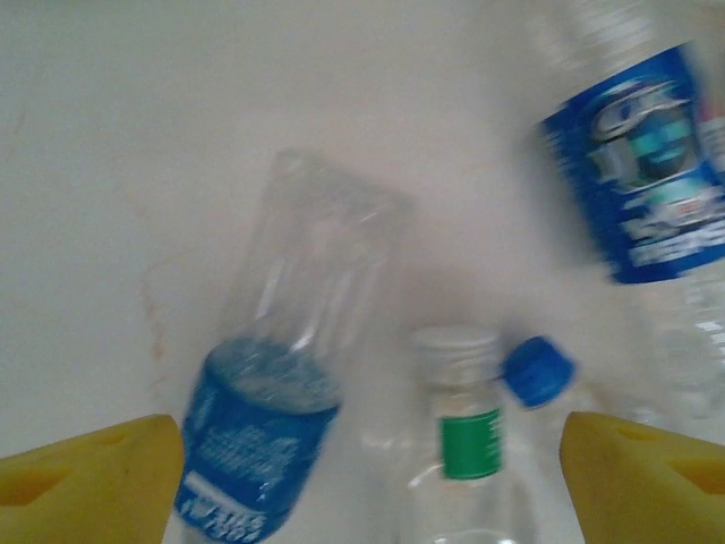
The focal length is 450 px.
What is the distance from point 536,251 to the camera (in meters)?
0.220

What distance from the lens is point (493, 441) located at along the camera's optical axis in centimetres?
18.7

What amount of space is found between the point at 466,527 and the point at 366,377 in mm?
98

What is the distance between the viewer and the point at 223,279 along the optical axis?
231 mm

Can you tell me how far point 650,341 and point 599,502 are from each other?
175 millimetres

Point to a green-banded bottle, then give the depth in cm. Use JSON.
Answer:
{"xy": [459, 421], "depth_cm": 18.6}

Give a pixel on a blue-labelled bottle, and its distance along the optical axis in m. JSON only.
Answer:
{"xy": [262, 455], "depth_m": 0.176}

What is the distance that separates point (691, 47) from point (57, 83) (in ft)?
1.022

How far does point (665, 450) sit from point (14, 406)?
0.304 meters

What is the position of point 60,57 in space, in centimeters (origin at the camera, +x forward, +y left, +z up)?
(22.5, 15.4, 10.9)

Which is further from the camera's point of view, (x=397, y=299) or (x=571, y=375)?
(x=397, y=299)

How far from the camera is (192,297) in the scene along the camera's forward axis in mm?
233

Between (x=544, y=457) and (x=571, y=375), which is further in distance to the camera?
(x=544, y=457)

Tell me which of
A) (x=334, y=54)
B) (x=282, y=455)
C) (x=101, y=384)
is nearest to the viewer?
(x=282, y=455)

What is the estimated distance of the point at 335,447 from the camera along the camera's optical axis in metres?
0.237

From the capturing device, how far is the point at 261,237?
228 mm

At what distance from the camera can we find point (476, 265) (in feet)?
0.730

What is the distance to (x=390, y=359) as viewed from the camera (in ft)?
0.755

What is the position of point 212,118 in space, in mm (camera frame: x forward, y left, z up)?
(223, 76, 77)
